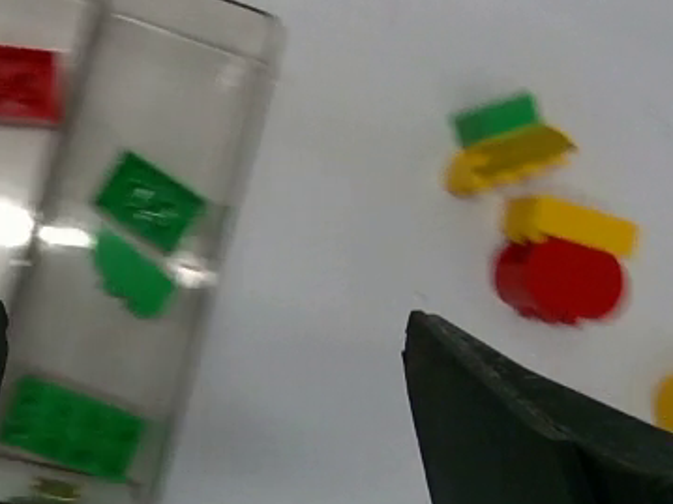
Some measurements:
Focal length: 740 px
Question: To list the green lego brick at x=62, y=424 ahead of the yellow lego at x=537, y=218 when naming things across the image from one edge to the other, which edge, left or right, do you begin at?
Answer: Left.

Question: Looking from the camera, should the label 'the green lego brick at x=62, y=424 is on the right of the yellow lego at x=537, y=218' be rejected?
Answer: Yes.

